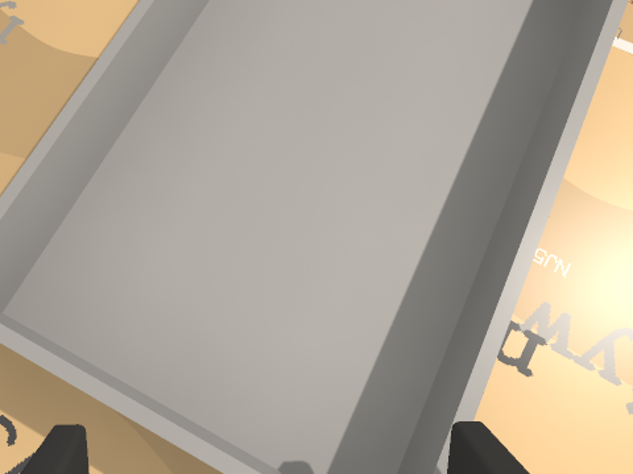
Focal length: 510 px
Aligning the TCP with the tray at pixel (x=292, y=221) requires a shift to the right.
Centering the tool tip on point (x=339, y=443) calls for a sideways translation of 2.3 cm to the right.
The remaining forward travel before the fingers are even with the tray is 7.3 cm.
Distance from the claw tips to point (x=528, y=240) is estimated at 9.1 cm.
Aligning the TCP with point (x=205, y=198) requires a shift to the left.
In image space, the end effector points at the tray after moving up.
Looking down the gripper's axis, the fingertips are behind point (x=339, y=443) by 3.5 cm.
